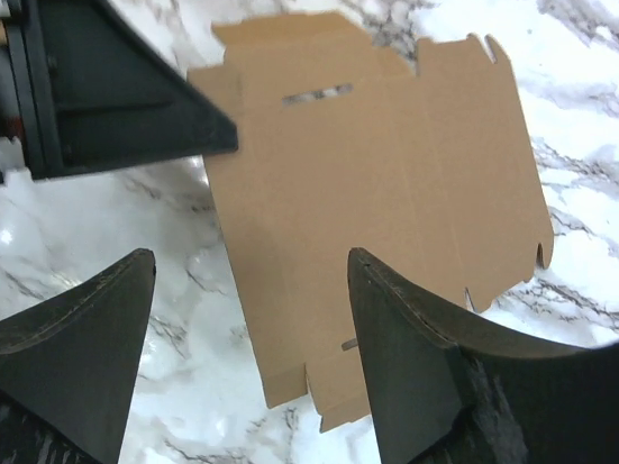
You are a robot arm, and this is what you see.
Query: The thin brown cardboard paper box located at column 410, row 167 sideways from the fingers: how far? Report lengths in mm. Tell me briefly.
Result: Probably 82 mm to the right.
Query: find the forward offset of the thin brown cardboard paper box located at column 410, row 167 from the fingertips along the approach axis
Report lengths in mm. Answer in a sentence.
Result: I'd say 81 mm.
